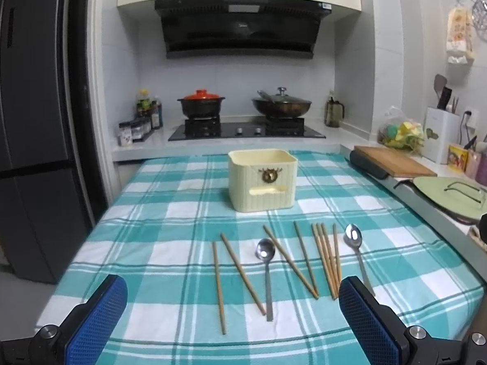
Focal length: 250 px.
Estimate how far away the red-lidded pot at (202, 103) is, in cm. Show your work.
True size ≈ 19.4 cm
Edges: (181, 103), (221, 102)
Size in the image = √((221 - 181)² + (103 - 102)²) = 40 px
Distance from the camera = focal length · true size / size in the image = 250 · 19.4 / 40 = 121.2 cm
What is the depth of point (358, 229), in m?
0.497
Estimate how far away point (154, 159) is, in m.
1.013
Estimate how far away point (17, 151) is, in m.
0.885
